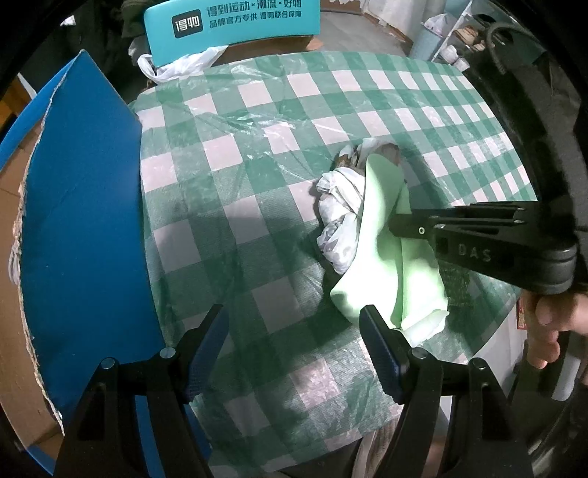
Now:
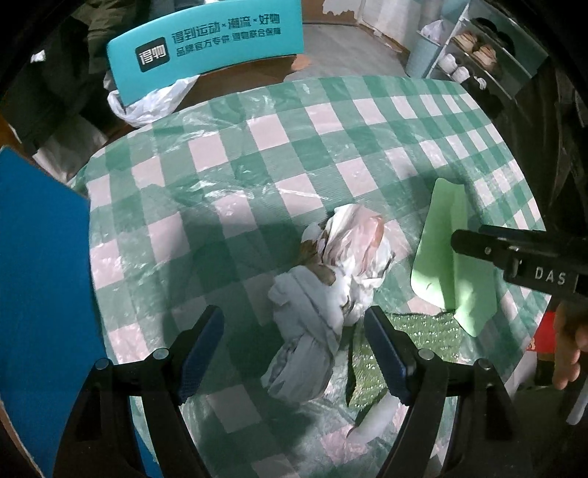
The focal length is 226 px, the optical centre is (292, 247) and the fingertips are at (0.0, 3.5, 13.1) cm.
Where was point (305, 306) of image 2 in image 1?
[349, 189]
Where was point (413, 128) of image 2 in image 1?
[416, 96]
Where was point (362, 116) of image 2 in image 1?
[375, 83]
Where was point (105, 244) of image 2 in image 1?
[158, 156]
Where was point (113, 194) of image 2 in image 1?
[167, 120]
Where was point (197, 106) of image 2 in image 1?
[244, 61]
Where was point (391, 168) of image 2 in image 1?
[400, 121]
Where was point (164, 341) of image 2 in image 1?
[215, 234]
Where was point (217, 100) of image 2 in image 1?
[261, 58]
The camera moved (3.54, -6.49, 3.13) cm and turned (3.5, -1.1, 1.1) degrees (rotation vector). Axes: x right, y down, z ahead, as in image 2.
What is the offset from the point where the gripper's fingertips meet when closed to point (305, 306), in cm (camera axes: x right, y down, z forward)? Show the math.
Match in image 1: (349, 189)
Lens distortion: small
Corrected for the turn = (349, 189) rotated by (-3.5, 1.1, -1.1) degrees = (352, 202)
Parallax in y = 202 - 306 = -104 px
Pixels from centre = 202 - 247 = -45 px
Depth = (focal length * move down - pixels from centre * move ahead) / parallax = (226 * (-6.49) - (-45) * 3.13) / (-104) = (-1466.74 - (-140.85)) / (-104) = -1325.89 / (-104) = 12.7 cm
Right of the camera = (x - centre x) * depth / focal length = (305 - 292) * 12.7 / 226 = 0.7 cm
Down from the camera = (y - centre y) * depth / focal length = (306 - 247) * 12.7 / 226 = 3.3 cm
Offset = (right, down, depth) - fingertips = (0.7, 3.3, 12.7) - (0.0, 3.5, 13.1) = (0.7, -0.2, -0.4) cm
Would the fingertips close on that exact spot? yes
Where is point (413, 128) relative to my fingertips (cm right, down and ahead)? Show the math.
Match in image 1: (416, 96)
Lens distortion: too large to triangulate
Depth ~ 21.4 cm
Right of the camera ~ 14.5 cm
Down from the camera ~ -14.3 cm
Offset = (right, down, depth) - fingertips = (14.5, -14.3, 21.4) - (0.0, 3.5, 13.1) = (14.5, -17.8, 8.3) cm
Would the fingertips close on that exact spot? no
